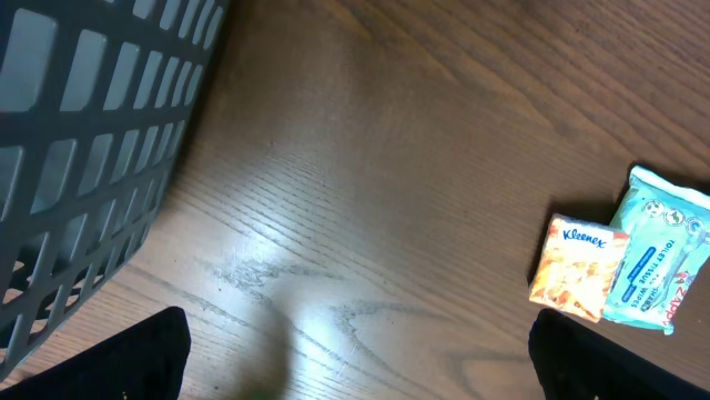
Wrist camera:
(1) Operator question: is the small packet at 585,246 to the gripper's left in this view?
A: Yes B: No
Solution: B
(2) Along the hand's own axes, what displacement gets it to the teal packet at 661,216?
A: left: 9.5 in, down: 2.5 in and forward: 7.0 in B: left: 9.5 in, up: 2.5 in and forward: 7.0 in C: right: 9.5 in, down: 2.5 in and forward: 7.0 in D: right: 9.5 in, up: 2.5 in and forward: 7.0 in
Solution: C
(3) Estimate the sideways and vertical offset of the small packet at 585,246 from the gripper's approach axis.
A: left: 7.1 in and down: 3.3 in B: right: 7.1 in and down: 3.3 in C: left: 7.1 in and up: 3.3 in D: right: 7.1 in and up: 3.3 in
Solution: B
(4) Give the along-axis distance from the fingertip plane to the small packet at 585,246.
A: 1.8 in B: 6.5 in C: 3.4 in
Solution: B
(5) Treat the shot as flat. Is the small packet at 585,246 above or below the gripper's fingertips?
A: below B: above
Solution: B
